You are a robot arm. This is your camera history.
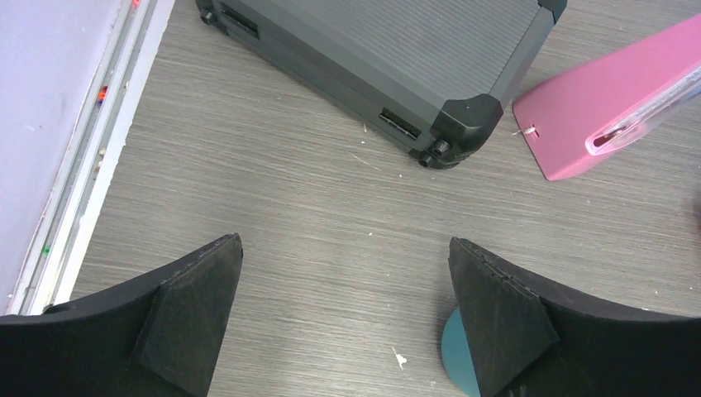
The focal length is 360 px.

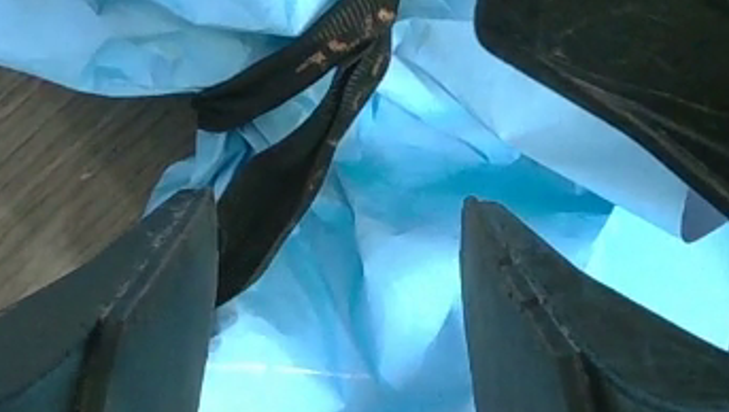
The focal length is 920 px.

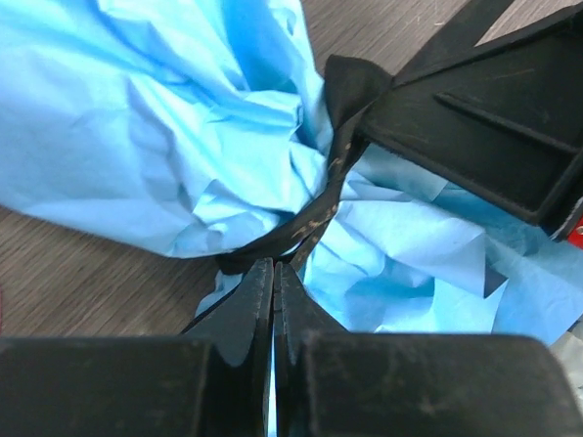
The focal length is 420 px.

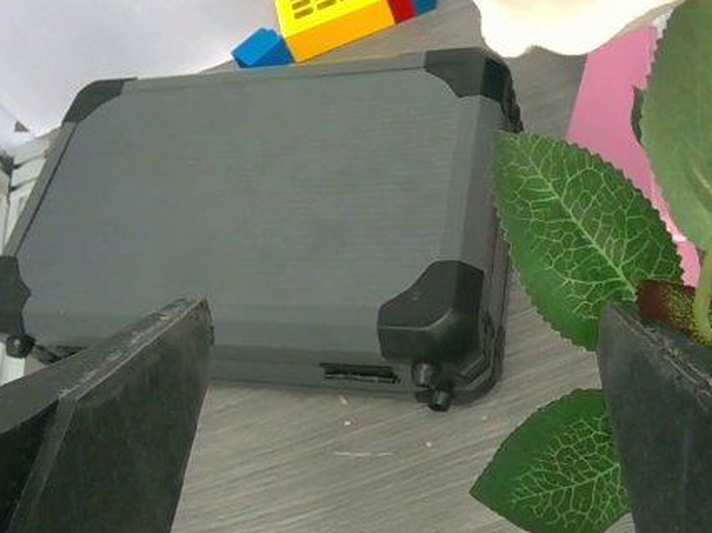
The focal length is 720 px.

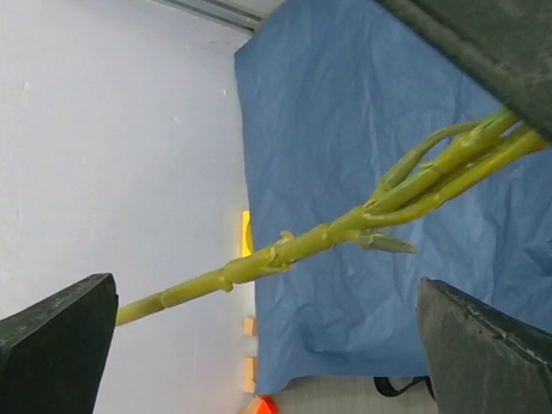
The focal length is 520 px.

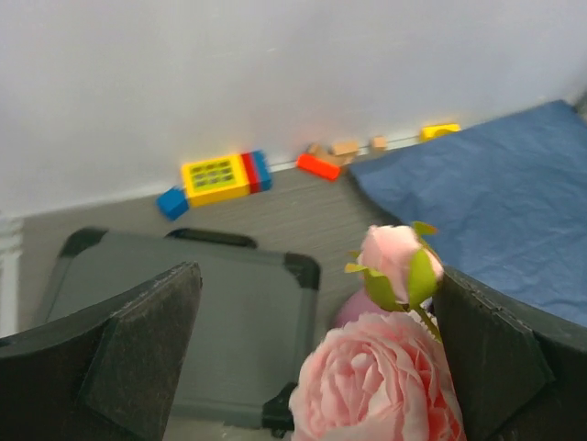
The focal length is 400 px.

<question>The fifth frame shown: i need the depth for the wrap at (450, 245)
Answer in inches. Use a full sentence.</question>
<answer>Looking through the camera, the wrap at (450, 245) is about 19.5in away.</answer>
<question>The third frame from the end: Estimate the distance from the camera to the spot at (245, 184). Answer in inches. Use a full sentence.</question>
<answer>From the lens, the spot at (245, 184) is about 18.0in away.</answer>
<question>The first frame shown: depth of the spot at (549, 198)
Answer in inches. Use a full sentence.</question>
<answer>The spot at (549, 198) has a depth from the camera of 16.1in.</answer>
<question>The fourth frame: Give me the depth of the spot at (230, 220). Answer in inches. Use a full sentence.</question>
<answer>The picture puts the spot at (230, 220) at a depth of 17.6in.</answer>
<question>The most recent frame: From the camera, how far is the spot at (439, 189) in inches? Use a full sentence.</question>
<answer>Measured from the camera, the spot at (439, 189) is 27.9in away.</answer>
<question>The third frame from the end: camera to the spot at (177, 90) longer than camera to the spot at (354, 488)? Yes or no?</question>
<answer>yes</answer>
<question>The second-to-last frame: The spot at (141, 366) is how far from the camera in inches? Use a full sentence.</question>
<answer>The spot at (141, 366) appears at a camera distance of 26.6in.</answer>
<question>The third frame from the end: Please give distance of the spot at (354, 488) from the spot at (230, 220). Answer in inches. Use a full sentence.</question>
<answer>The actual distance between the spot at (354, 488) and the spot at (230, 220) is close to 7.0in.</answer>
